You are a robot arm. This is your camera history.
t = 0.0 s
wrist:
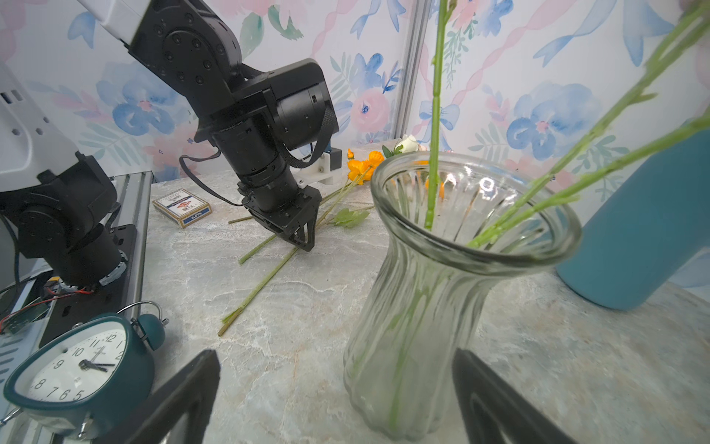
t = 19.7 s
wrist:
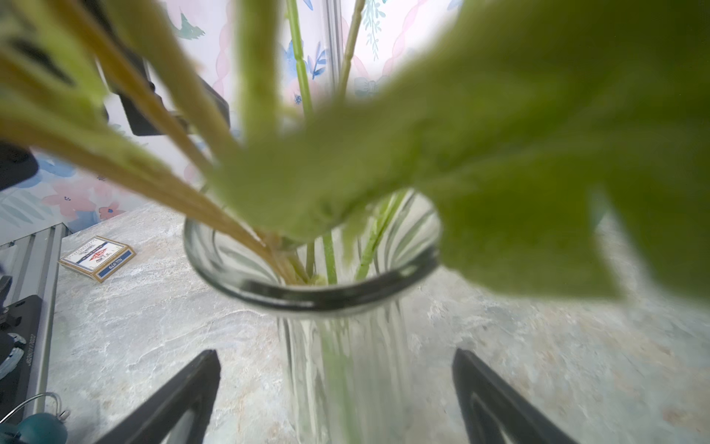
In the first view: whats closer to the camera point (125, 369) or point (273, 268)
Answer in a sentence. Of point (125, 369) and point (273, 268), the shallower in depth is point (125, 369).
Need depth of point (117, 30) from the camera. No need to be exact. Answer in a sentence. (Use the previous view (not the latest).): The camera's distance to point (117, 30) comes out to 179 millimetres.
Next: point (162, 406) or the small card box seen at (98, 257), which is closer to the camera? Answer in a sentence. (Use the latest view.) Between point (162, 406) and the small card box seen at (98, 257), the one closer to the camera is point (162, 406).
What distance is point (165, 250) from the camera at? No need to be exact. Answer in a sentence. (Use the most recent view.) From where the picture was taken, point (165, 250) is about 409 millimetres away.
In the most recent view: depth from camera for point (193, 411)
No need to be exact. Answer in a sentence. From the look of it, point (193, 411) is 86 millimetres from the camera.
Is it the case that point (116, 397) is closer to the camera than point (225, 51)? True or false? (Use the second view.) true
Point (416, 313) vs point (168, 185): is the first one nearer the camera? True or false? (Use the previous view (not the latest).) true
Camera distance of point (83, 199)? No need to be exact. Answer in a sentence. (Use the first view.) The distance between the lens and point (83, 199) is 270 millimetres.
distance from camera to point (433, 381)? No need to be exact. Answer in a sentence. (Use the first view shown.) The camera's distance to point (433, 381) comes out to 178 millimetres.
